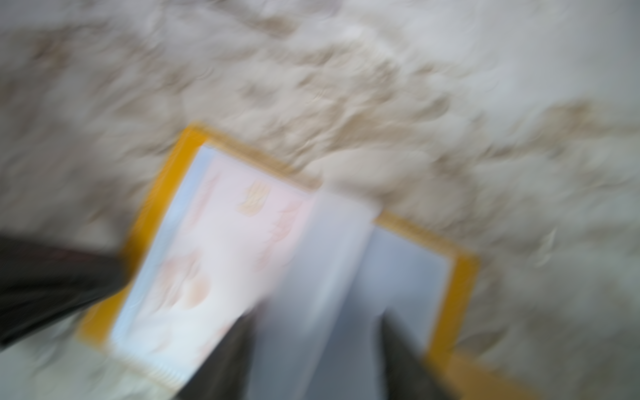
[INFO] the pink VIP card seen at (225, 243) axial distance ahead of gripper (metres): 0.02
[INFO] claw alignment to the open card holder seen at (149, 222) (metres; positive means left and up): (0.08, 0.03)
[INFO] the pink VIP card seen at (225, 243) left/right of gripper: left
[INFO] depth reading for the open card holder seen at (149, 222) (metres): 0.11
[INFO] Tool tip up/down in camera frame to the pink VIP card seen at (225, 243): up
